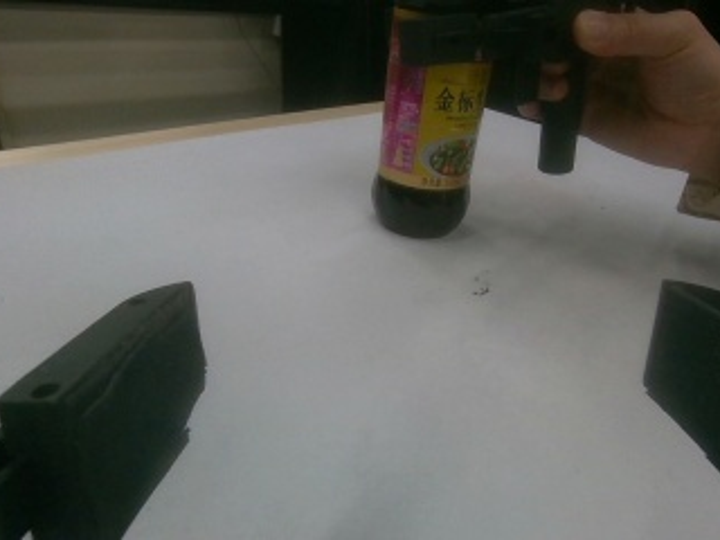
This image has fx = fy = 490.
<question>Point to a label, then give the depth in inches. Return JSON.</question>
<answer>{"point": [437, 124], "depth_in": 10.9}</answer>
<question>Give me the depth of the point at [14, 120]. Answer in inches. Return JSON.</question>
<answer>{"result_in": 50.5}</answer>
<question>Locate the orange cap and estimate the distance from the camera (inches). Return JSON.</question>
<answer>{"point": null, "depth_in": null}</answer>
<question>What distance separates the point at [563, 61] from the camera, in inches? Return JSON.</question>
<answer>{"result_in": 9.9}</answer>
